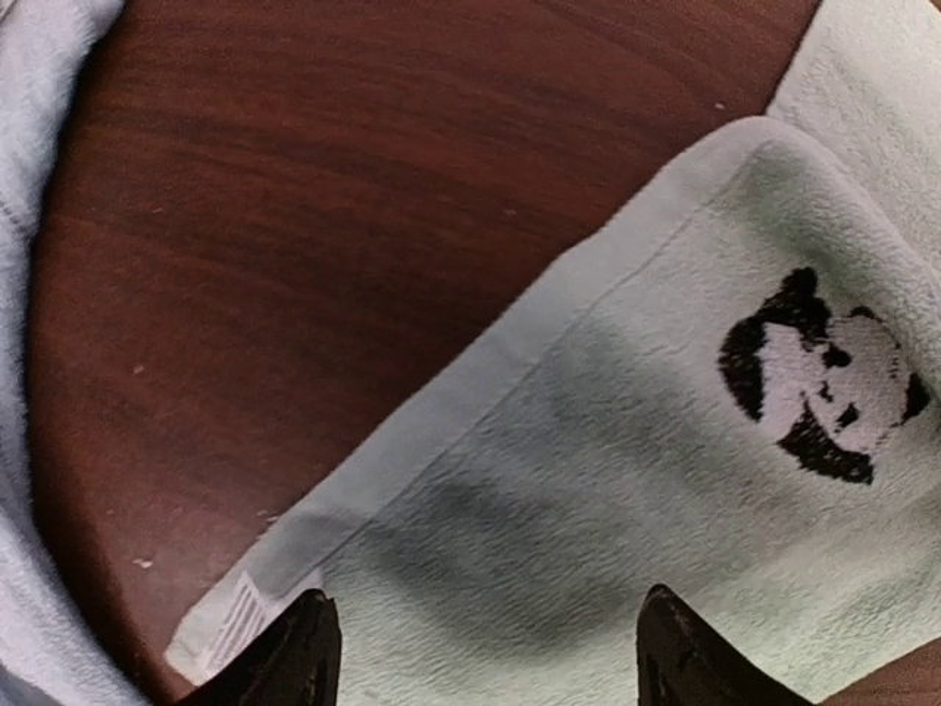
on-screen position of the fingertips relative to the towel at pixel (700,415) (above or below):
below
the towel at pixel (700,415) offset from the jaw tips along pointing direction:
1.6 inches
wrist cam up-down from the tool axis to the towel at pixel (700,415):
0.9 inches up
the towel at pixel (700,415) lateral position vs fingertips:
2.2 inches to the right
